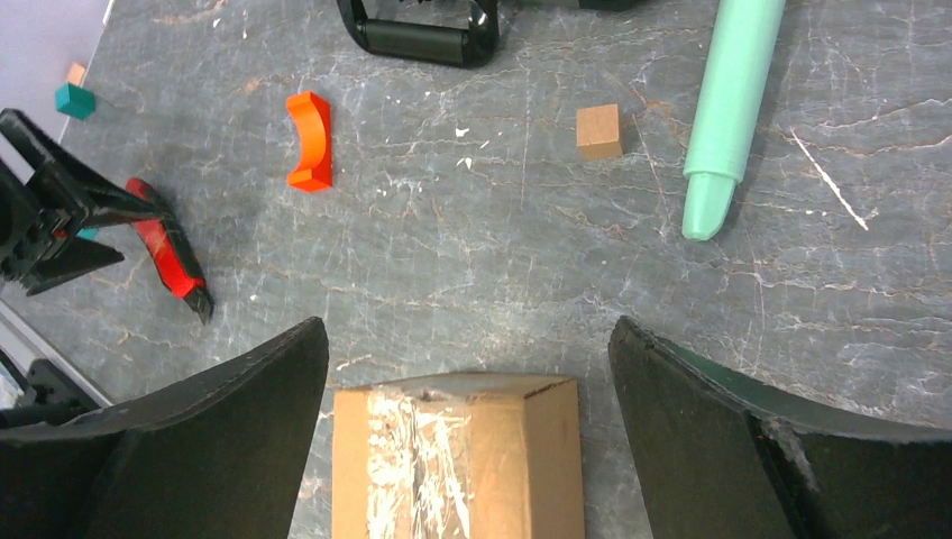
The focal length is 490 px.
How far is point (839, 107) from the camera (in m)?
0.270
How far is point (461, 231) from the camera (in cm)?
34.9
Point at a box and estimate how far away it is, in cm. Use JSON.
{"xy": [457, 451], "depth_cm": 20.1}
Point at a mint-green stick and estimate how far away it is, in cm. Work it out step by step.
Position in the image: (715, 131)
Edge pixels: (697, 110), (754, 123)
Span in pixels = sqrt((754 - 697)**2 + (123 - 110)**2) = 58 px
Actual span ~ 3.1 cm
Depth = focal length * actual span / span in pixels = 490 * 3.1 / 58 = 26.2 cm
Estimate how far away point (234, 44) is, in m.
0.469
